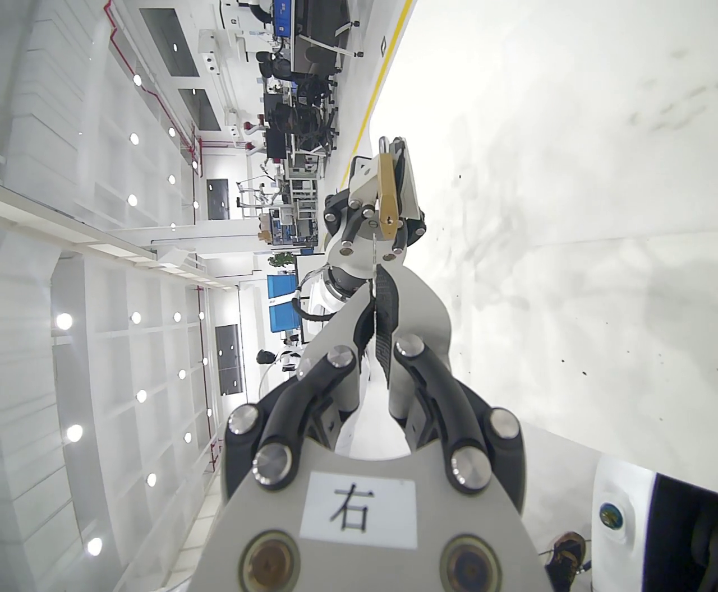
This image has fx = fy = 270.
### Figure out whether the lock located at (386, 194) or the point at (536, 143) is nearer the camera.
The lock located at (386, 194).

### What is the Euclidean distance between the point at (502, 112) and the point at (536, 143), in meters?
0.058 m.

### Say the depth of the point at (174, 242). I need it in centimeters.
433.6 cm.

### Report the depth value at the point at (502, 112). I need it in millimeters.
263 mm.

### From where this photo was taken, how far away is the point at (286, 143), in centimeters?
436.7 cm.

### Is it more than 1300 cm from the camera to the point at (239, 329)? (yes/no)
No.

